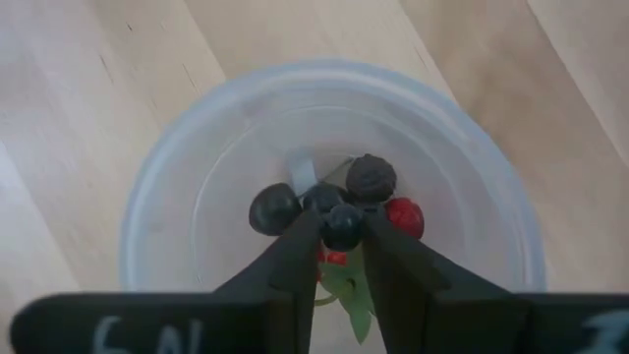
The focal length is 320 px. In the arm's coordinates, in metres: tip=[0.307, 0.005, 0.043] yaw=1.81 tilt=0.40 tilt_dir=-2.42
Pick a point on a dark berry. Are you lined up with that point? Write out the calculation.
Dark berry: pixel (342, 228)
Going straight down, the gripper lands at: (346, 229)
Offset right in the picture ≈ -0.001 m
Offset up in the picture ≈ 0.001 m
Picture right, in the arm's axes = (cos(yaw), sin(yaw)) = (cos(1.81), sin(1.81)) = (-0.237, 0.972)
Picture up, in the arm's axes = (-sin(yaw), cos(yaw)) = (-0.972, -0.237)
Move = offset right × picture right + offset up × picture up = -0.001 × (-0.237, 0.972) + 0.001 × (-0.972, -0.237) = (-0.001, -0.001) m
Target = tip + move = (0.307, 0.005) + (-0.001, -0.001) = (0.306, 0.004) m
Length of the move = √((-0.001)² + (-0.001)²) = 0.001 m
Lined up (within 0.02 m)? 0.001 < 0.02, so yes
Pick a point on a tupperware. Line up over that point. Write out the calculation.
Tupperware: pixel (236, 167)
Going straight down, the gripper lands at: (346, 229)
Offset right in the picture ≈ -0.062 m
Offset up in the picture ≈ 0.022 m
Picture right, in the arm's axes = (cos(yaw), sin(yaw)) = (cos(1.81), sin(1.81)) = (-0.237, 0.972)
Picture up, in the arm's axes = (-sin(yaw), cos(yaw)) = (-0.972, -0.237)
Move = offset right × picture right + offset up × picture up = -0.062 × (-0.237, 0.972) + 0.022 × (-0.972, -0.237) = (-0.007, -0.065) m
Target = tip + move = (0.307, 0.005) + (-0.007, -0.065) = (0.300, -0.060) m
Length of the move = √((-0.007)² + (-0.065)²) = 0.065 m
Already lined up (within 0.02 m)? 0.065 ≥ 0.02, so no
